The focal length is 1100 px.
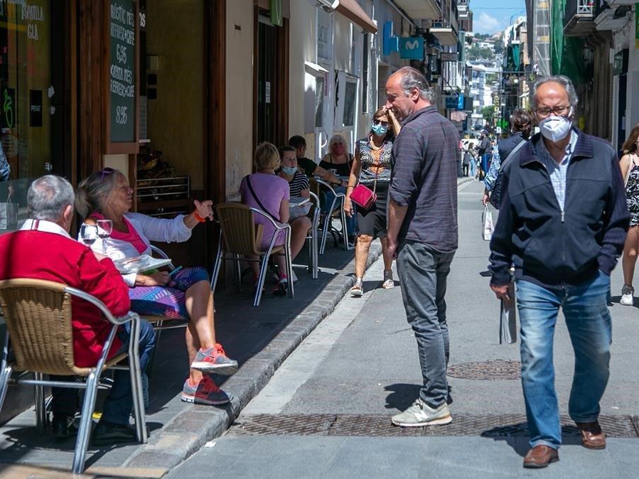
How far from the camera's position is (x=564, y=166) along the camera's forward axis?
16.9ft

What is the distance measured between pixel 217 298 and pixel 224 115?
181 centimetres

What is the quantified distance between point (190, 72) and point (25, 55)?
13.7ft

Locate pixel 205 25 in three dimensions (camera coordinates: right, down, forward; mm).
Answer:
(-1104, -2069, 10677)

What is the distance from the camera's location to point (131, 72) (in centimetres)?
812

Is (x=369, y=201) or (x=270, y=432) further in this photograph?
(x=369, y=201)

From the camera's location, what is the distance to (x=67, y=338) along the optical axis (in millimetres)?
5134

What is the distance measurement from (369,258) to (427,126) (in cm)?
756

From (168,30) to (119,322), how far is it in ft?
19.6

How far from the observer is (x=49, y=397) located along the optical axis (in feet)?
20.2

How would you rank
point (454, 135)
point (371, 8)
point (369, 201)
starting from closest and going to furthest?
point (454, 135) < point (369, 201) < point (371, 8)

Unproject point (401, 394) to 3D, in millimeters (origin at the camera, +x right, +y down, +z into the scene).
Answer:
(509, 966, 6853)

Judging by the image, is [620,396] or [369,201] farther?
[369,201]

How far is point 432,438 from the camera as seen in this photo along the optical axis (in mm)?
5757

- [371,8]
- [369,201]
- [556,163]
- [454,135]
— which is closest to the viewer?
[556,163]

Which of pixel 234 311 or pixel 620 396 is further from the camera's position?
pixel 234 311

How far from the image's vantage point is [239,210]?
9832mm

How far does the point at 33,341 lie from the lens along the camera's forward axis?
5185 millimetres

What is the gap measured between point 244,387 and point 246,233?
3307 millimetres

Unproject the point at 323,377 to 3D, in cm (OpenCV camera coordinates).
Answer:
(3, 93, 746)

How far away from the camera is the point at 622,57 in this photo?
1076 inches

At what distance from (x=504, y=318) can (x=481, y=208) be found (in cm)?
1823

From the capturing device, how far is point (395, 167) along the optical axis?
5988 mm
